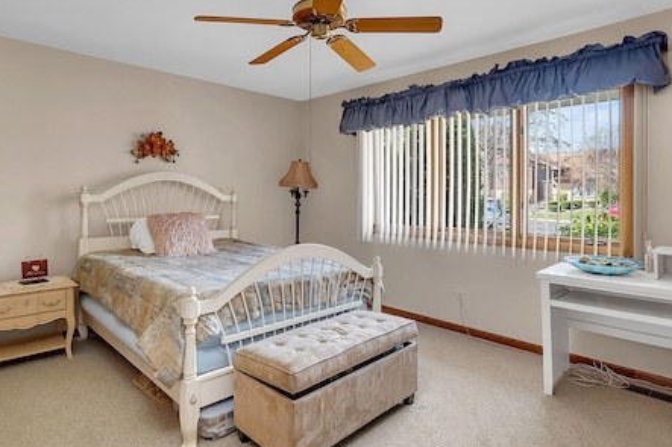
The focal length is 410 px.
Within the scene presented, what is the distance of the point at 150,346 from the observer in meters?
2.20

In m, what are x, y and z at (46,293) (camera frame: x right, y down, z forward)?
(-2.12, 0.51, 3.02)

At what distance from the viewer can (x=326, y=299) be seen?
2.79m

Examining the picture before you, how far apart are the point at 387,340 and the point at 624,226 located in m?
1.90

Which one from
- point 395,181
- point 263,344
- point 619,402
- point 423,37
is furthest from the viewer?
point 395,181

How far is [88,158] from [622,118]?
4.30m

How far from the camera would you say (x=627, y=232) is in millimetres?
2814

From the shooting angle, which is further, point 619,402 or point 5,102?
point 5,102

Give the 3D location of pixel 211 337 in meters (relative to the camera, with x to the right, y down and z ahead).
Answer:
(-0.64, 0.58, 2.11)

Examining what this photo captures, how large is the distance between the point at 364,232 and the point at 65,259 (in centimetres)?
285

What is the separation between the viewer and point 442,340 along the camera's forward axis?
3.63 m

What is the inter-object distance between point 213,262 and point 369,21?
2184 millimetres

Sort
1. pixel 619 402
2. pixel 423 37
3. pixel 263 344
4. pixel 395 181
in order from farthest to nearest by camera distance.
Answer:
pixel 395 181
pixel 423 37
pixel 619 402
pixel 263 344

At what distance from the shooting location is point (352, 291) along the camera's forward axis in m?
2.98

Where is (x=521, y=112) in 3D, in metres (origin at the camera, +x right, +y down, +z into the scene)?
(1.52, -0.91, 3.28)

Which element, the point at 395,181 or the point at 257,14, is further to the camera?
the point at 395,181

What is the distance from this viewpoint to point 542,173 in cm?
317

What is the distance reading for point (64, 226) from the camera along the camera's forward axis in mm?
3537

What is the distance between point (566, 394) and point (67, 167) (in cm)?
421

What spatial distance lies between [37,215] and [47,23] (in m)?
1.53

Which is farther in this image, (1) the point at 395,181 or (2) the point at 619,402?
(1) the point at 395,181

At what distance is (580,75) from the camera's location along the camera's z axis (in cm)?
282

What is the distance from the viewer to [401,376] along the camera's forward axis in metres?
2.38
